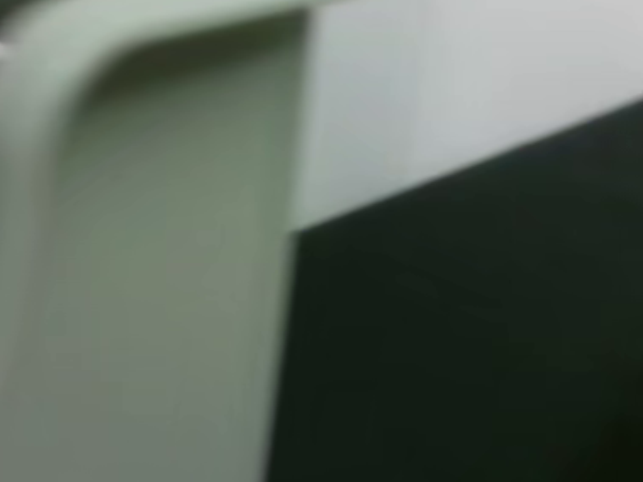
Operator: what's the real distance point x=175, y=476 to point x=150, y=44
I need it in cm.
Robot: 6 cm.
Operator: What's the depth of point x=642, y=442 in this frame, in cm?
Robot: 38 cm.
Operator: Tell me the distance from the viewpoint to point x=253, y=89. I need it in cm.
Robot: 12 cm.
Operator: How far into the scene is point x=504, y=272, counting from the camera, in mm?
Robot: 493 mm.
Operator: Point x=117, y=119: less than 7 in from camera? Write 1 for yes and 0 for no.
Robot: 1
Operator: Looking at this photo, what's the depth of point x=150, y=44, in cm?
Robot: 10 cm.
